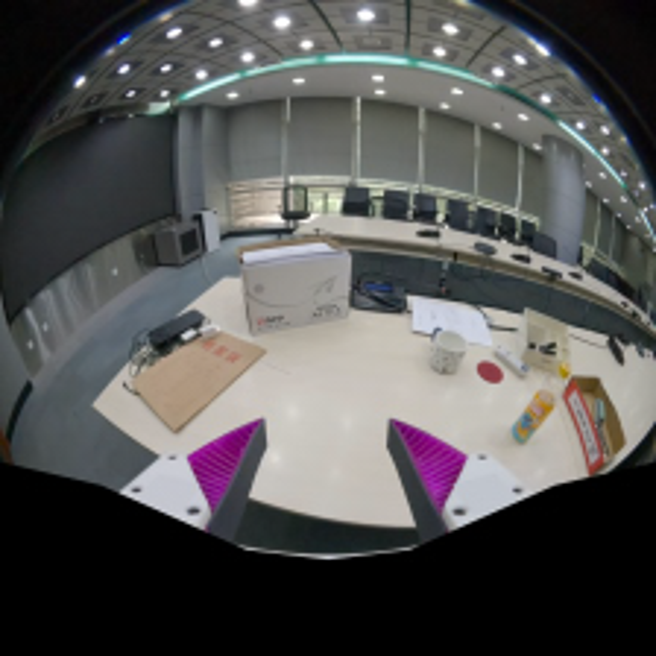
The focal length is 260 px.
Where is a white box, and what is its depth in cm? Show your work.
Pixel: (297, 285)
Opposite edges: (243, 292), (351, 281)
Size in pixels = sqrt((351 - 243)**2 + (292 - 281)**2) = 109 px
Physical size ~ 31.9 cm
Distance from the camera = focal length * physical size / size in pixels = 260 * 31.9 / 109 = 76.1 cm
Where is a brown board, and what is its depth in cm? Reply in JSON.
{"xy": [197, 376], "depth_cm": 59.7}
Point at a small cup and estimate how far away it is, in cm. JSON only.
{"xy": [446, 352], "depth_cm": 59.2}
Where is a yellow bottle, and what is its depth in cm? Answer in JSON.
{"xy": [537, 414], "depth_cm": 37.1}
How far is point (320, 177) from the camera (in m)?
4.56
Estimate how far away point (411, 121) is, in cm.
372.7
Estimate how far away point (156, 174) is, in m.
2.74
